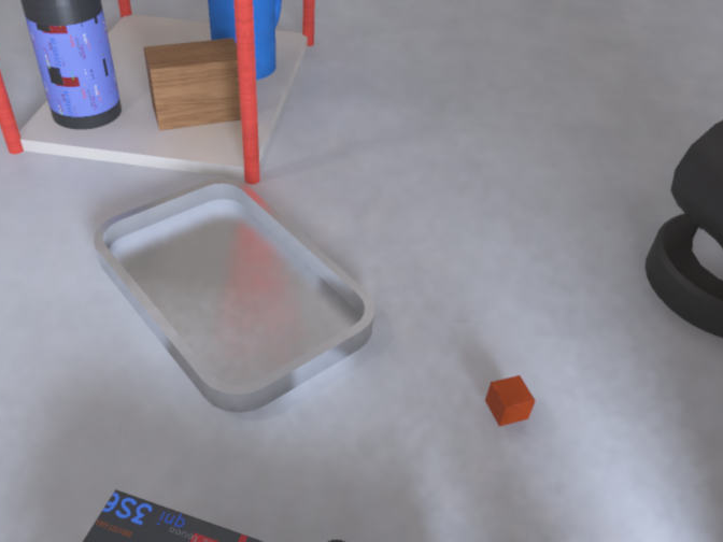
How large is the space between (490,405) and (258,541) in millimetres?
214

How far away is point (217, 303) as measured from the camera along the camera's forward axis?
0.551 meters

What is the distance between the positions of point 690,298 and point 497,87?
385mm

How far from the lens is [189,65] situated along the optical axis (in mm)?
671

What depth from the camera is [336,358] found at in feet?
1.690

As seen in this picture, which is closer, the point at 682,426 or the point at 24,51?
the point at 682,426

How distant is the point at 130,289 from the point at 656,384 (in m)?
0.402

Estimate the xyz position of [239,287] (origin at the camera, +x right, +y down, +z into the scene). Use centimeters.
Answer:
(-9.9, 1.4, 56.5)

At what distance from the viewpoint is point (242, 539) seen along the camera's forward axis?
13.36 inches

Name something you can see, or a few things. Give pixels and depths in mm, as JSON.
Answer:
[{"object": "tray", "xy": [234, 291], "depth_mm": 561}, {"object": "block", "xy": [194, 83], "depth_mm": 684}]

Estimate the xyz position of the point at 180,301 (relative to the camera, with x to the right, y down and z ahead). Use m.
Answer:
(-0.144, 0.024, 0.550)

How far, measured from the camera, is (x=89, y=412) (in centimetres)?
47.3

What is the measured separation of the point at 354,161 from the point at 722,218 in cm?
33.9

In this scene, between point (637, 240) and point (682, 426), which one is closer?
point (682, 426)

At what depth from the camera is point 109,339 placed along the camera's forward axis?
1.709ft

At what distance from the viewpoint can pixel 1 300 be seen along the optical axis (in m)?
0.542

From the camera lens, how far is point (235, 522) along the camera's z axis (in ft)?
1.391
